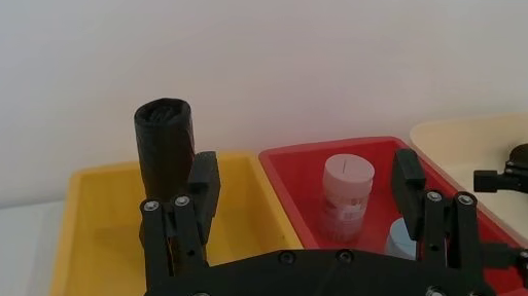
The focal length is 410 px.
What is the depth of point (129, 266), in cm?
40.2
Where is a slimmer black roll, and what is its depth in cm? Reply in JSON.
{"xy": [164, 123], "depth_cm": 31.0}
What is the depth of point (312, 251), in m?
0.125
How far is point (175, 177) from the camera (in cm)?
32.9
